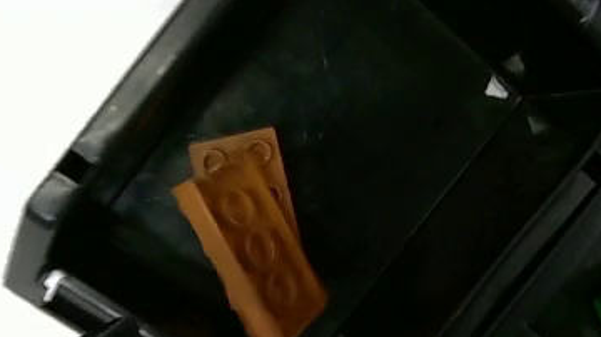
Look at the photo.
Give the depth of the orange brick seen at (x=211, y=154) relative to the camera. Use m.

Approximately 0.228 metres.

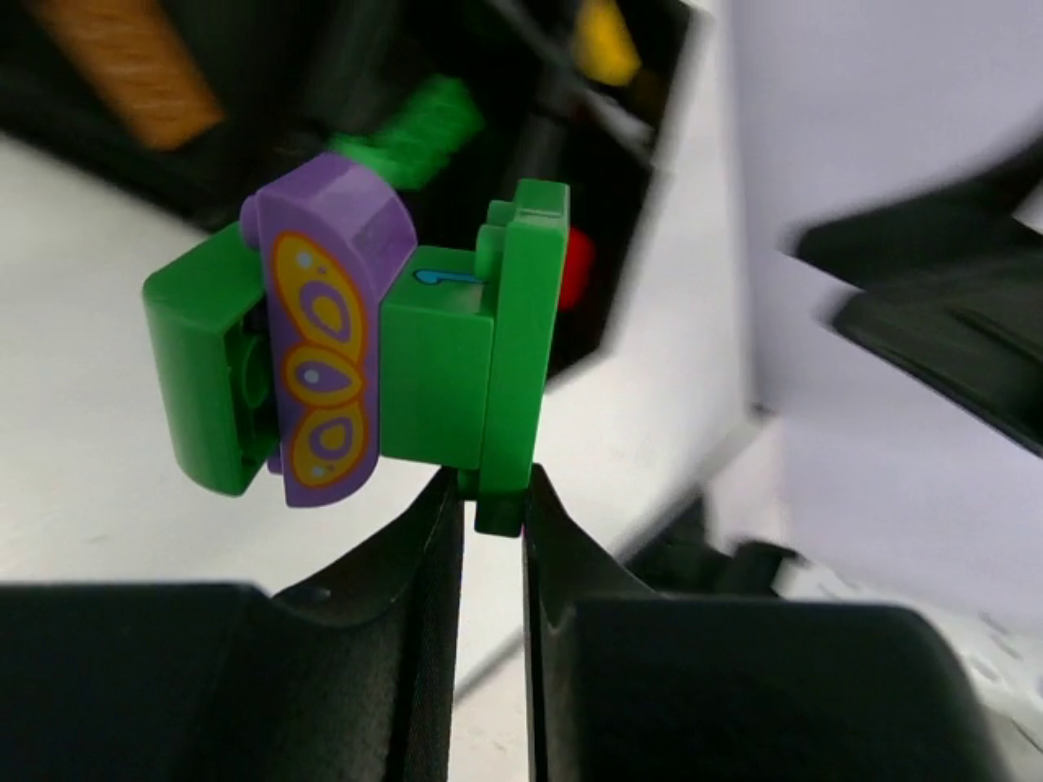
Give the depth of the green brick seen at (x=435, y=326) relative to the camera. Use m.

Approximately 0.108 metres.

